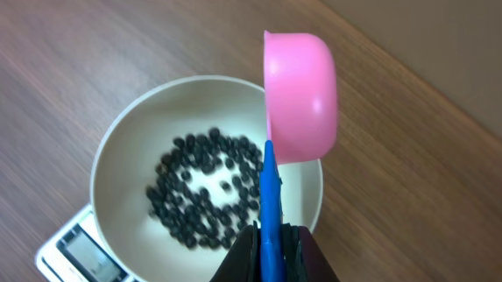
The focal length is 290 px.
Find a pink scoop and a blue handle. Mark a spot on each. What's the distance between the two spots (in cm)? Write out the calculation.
Pink scoop: at (300, 78), depth: about 12.5 cm
Blue handle: at (273, 268), depth: about 7.3 cm
Offset in the image plane: about 6.1 cm
Depth offset = 12.5 - 7.3 = 5.2 cm
Distance = sqrt(offset in the image plane^2 + depth offset^2) = sqrt(6.1^2 + 5.2^2) = 8.0 cm
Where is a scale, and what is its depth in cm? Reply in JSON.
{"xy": [74, 263], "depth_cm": 24.5}
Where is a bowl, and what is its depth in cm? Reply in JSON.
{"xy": [197, 102], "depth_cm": 25.9}
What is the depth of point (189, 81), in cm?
23.8
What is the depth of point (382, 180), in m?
0.347
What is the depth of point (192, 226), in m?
0.248
